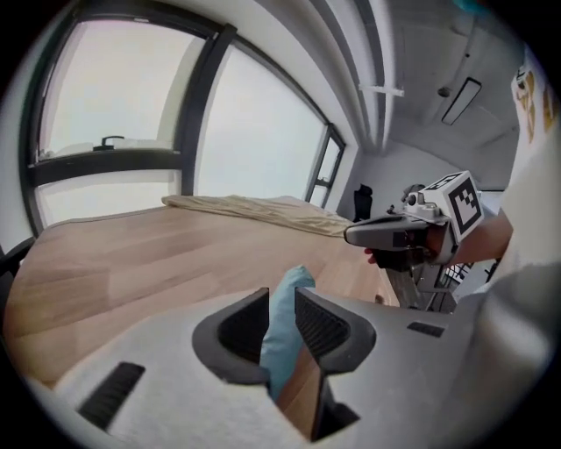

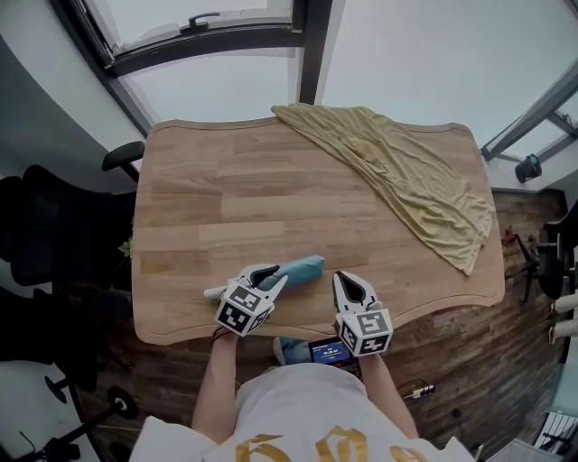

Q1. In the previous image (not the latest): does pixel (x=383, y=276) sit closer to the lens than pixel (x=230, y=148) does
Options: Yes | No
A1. Yes

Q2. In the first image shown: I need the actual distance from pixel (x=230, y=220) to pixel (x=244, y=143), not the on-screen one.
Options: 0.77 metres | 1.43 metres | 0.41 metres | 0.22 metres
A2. 0.77 metres

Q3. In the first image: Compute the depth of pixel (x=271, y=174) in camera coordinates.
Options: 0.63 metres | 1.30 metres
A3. 1.30 metres

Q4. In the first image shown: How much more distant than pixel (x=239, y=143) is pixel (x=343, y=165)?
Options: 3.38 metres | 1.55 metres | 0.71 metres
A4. 1.55 metres

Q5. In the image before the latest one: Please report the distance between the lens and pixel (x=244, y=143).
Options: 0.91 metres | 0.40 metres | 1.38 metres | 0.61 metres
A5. 0.91 metres

